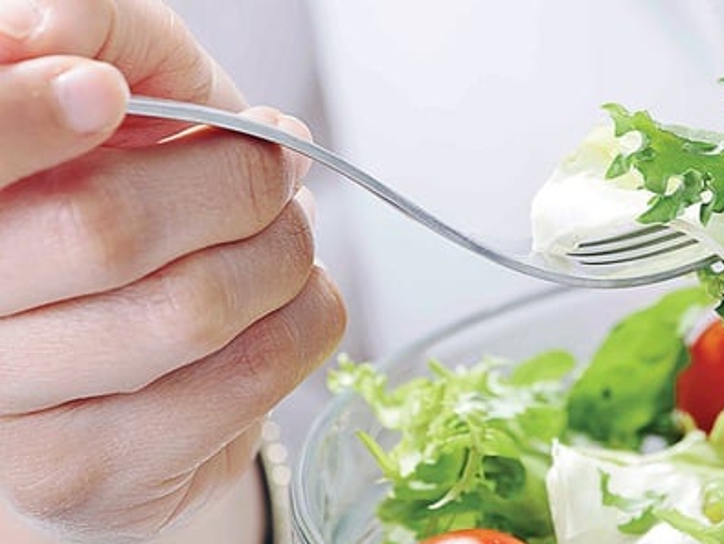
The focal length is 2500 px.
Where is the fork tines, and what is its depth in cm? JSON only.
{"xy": [631, 247], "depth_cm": 57.5}
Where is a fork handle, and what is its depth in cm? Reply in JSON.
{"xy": [293, 144], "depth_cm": 50.4}
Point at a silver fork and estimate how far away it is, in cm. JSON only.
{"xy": [574, 267], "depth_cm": 57.3}
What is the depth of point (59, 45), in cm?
49.2
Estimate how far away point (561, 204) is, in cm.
57.8
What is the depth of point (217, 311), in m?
0.53
